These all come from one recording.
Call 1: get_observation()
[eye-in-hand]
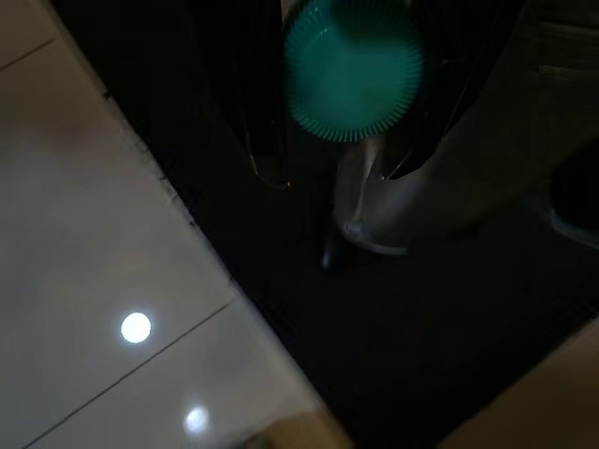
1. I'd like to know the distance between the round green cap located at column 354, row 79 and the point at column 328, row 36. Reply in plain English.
Straight-line distance, the round green cap located at column 354, row 79 to the point at column 328, row 36: 0.010 meters.
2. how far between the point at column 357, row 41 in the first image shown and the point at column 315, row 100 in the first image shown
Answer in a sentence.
The distance from the point at column 357, row 41 in the first image shown to the point at column 315, row 100 in the first image shown is 0.015 meters.
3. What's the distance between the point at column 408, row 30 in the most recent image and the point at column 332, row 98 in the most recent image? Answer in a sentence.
As the crow flies, the point at column 408, row 30 in the most recent image to the point at column 332, row 98 in the most recent image is 0.020 meters.
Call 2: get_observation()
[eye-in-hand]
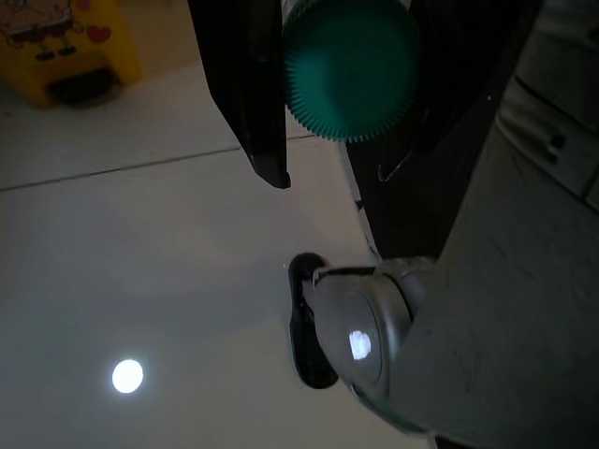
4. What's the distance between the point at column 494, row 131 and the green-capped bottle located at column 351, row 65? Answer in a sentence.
As the crow flies, the point at column 494, row 131 to the green-capped bottle located at column 351, row 65 is 0.032 meters.
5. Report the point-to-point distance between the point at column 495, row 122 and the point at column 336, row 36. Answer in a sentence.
The distance from the point at column 495, row 122 to the point at column 336, row 36 is 0.036 meters.
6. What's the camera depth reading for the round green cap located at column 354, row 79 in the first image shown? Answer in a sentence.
The estimated depth of the round green cap located at column 354, row 79 in the first image shown from the camera is 0.080 meters.
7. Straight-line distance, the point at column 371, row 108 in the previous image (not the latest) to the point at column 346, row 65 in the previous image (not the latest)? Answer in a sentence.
Measured in 3D, the distance from the point at column 371, row 108 in the previous image (not the latest) to the point at column 346, row 65 in the previous image (not the latest) is 0.011 meters.
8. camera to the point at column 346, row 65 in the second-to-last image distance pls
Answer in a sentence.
Measured from the camera, the point at column 346, row 65 in the second-to-last image is 0.078 meters away.
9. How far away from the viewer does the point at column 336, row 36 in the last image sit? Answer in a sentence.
From the look of it, the point at column 336, row 36 in the last image is 0.070 meters from the camera.
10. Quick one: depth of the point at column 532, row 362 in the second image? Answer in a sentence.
The scene depth at the point at column 532, row 362 in the second image is 0.078 meters.
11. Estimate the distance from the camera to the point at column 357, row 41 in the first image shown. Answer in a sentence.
Along the camera's viewing axis, the point at column 357, row 41 in the first image shown is 0.075 meters out.
